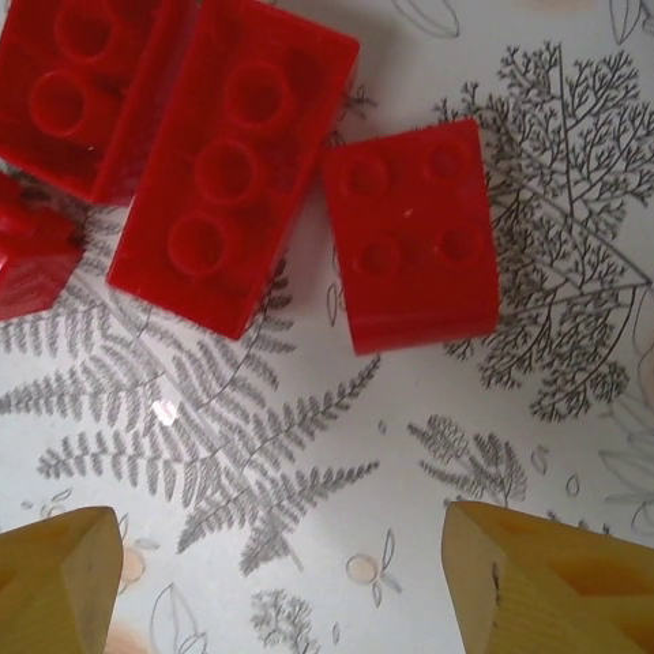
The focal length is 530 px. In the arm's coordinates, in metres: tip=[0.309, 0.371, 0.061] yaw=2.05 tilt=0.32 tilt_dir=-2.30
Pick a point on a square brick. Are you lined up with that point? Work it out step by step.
Square brick: pixel (410, 232)
Spot straight below the gripper: (300, 438)
Offset right in the picture: about 0.025 m
Offset up in the picture: about 0.052 m
Picture right, in the arm's axes = (cos(yaw), sin(yaw)) = (cos(2.05), sin(2.05)) = (-0.461, 0.887)
Picture up, in the arm's axes = (-sin(yaw), cos(yaw)) = (-0.887, -0.461)
Move = offset right * picture right + offset up * picture up = 0.025 * (-0.461, 0.887) + 0.052 * (-0.887, -0.461) = (-0.058, -0.002) m
Goal = tip + move = (0.309, 0.371) + (-0.058, -0.002) = (0.251, 0.369) m
Distance to move = sqrt((-0.058)^2 + (-0.002)^2) = 0.058 m
Lined up (within 0.02 m)? 0.058 >= 0.02, so no
